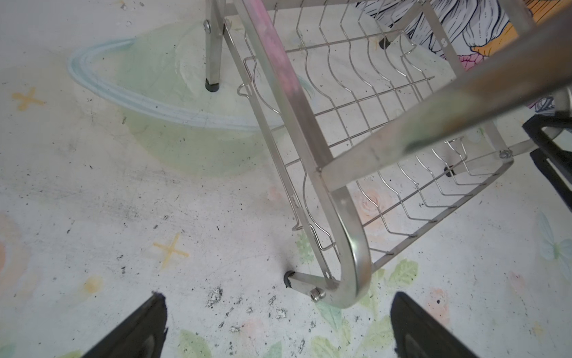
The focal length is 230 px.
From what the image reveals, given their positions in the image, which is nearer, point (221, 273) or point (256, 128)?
point (221, 273)

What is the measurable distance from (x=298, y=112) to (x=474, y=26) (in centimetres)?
48.0

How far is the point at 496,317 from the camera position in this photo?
0.336 metres

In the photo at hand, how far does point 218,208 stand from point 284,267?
93mm

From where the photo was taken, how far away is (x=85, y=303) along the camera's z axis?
18.6 centimetres

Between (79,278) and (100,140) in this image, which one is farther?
(100,140)

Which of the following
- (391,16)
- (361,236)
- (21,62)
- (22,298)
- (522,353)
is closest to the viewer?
(361,236)

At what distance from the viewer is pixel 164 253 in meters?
0.214

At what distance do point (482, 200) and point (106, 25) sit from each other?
577 mm

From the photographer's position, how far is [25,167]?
0.193 meters

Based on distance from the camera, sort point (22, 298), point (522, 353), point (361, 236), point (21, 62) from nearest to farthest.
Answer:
1. point (361, 236)
2. point (22, 298)
3. point (21, 62)
4. point (522, 353)

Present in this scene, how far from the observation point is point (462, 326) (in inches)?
12.29

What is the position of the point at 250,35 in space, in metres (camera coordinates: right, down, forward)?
(-0.021, -0.080, 0.135)

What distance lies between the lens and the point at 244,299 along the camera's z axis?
229mm

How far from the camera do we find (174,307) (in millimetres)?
207

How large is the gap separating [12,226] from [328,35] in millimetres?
423

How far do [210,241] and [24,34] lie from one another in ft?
0.864

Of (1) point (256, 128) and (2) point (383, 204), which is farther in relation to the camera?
(2) point (383, 204)

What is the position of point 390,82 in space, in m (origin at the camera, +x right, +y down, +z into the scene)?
(0.170, -0.148, 0.378)

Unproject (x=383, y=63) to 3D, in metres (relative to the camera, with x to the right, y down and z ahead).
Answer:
(0.164, -0.183, 0.390)

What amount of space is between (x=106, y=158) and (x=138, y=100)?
65mm

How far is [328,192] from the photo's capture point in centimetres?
12.0

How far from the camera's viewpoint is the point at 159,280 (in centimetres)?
20.8
